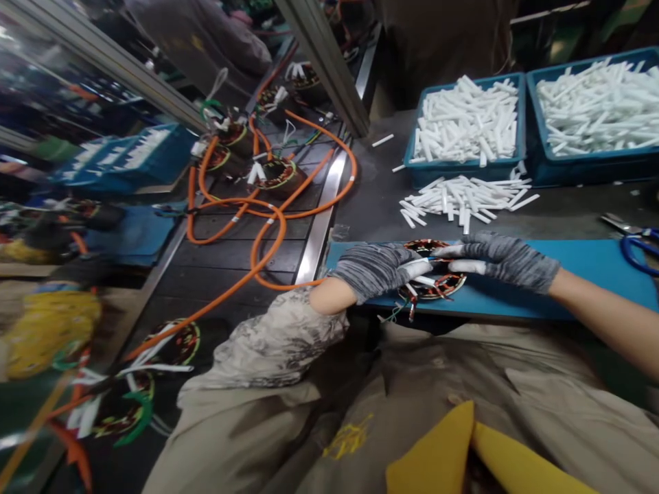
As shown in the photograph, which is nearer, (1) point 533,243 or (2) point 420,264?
(2) point 420,264

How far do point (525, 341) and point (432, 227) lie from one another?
324 mm

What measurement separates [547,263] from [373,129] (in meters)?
0.622

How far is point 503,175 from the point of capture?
1.034 feet

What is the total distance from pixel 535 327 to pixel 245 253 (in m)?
0.700

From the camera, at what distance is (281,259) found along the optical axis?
0.545 metres

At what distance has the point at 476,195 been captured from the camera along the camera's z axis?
0.337 m

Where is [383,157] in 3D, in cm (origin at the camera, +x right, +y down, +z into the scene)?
(13.6, -30.3, 53.6)

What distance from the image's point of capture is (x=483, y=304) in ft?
0.950

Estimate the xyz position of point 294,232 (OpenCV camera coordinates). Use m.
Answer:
(-0.079, -0.045, 0.561)

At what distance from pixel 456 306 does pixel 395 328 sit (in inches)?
8.64

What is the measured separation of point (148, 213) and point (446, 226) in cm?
99.1

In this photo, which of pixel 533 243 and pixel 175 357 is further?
pixel 175 357

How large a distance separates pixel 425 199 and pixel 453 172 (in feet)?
0.256

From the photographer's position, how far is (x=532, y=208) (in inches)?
12.21

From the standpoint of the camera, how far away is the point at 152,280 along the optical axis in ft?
2.430

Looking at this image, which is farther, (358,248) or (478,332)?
(478,332)

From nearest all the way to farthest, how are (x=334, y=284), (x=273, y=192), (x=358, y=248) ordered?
(x=334, y=284), (x=358, y=248), (x=273, y=192)

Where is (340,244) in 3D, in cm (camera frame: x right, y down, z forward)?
(2.5, -0.5, 45.9)

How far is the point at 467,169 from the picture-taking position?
31.8cm

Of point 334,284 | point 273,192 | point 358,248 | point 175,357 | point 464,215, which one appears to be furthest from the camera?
point 273,192

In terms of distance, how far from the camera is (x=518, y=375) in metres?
0.202

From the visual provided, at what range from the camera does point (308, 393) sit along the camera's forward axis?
28.6 cm
